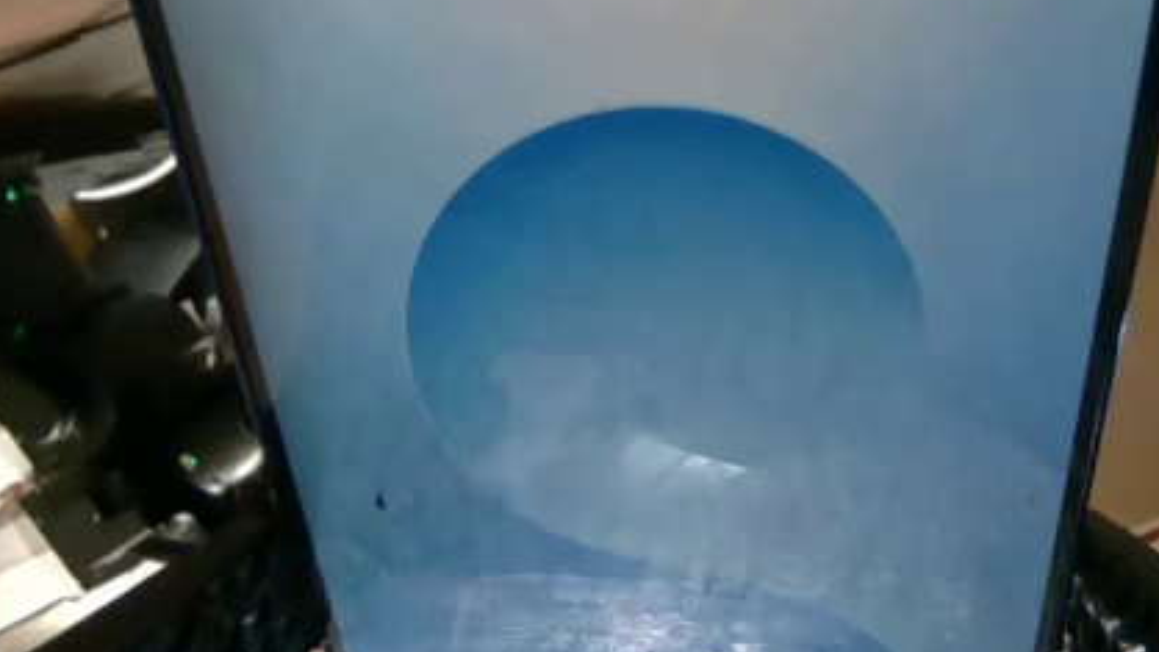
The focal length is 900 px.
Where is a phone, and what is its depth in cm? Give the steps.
Pixel: (664, 23)
Endpoints: (203, 231), (1140, 231)
Size in pixels = 1140 - 203 = 937 px
True size ≈ 7.7 cm
Depth = focal length * true size / size in pixels = 900 * 7.7 / 937 = 7.4 cm
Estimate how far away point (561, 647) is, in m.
0.092
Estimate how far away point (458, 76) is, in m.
0.070
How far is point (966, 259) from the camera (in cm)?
7.4
